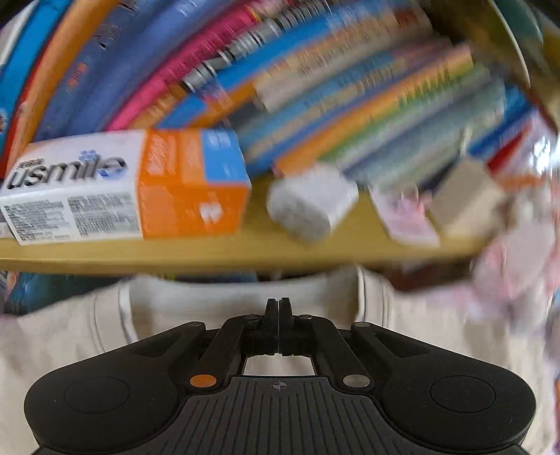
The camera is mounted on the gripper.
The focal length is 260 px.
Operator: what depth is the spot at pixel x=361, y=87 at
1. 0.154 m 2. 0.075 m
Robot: 1
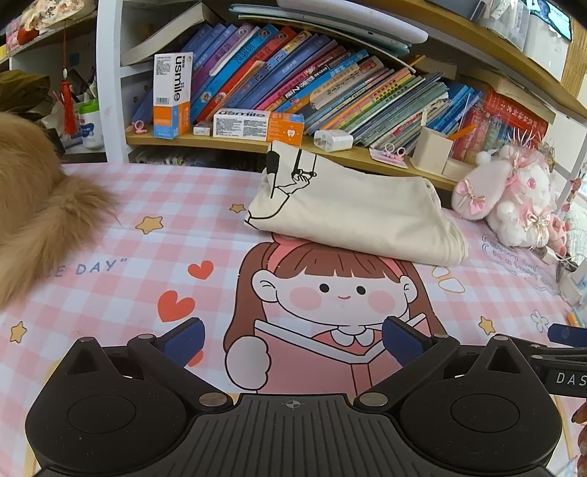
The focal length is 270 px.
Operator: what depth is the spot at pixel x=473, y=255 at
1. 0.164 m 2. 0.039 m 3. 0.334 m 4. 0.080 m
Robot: 3
